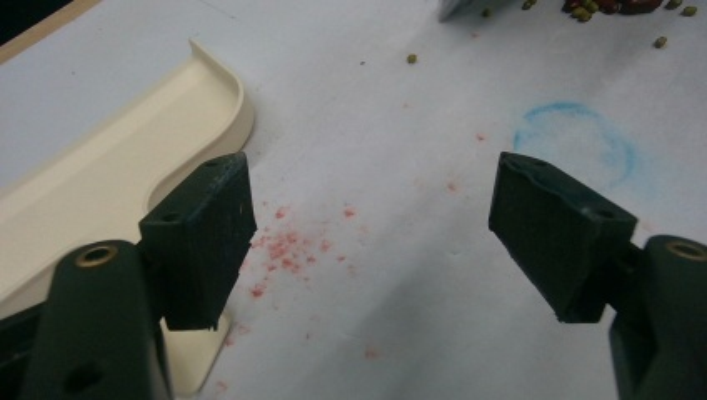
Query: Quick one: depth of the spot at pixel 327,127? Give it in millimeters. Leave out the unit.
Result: 188
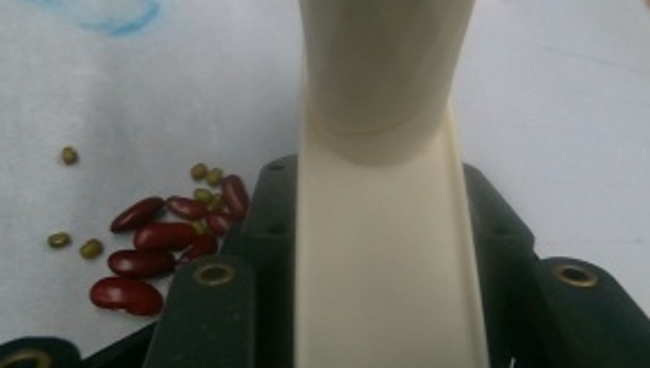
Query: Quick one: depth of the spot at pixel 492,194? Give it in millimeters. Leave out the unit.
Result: 93
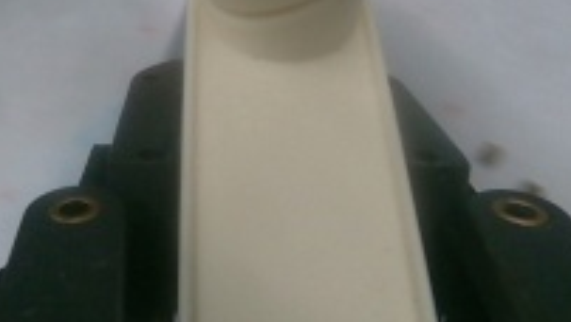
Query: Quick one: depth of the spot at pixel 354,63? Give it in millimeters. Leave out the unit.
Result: 92
